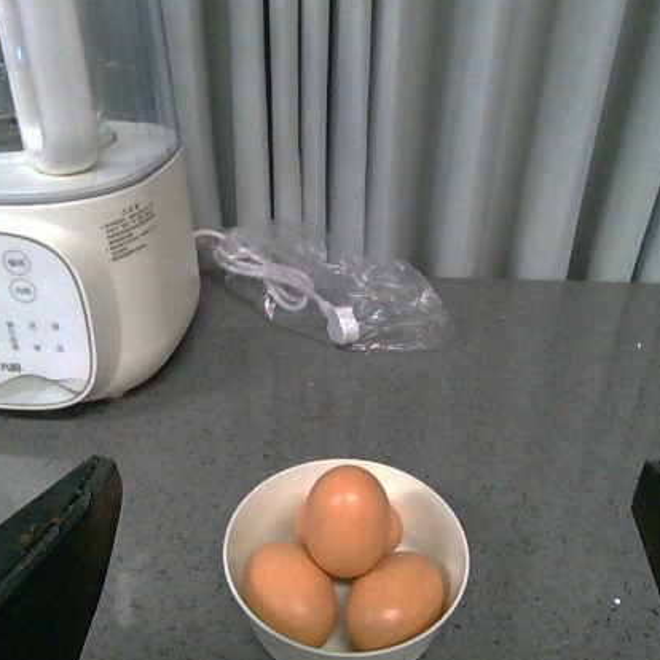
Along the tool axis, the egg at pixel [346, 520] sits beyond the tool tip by 13 cm.
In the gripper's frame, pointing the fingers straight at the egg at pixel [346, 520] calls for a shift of 1 cm to the right and 15 cm down.
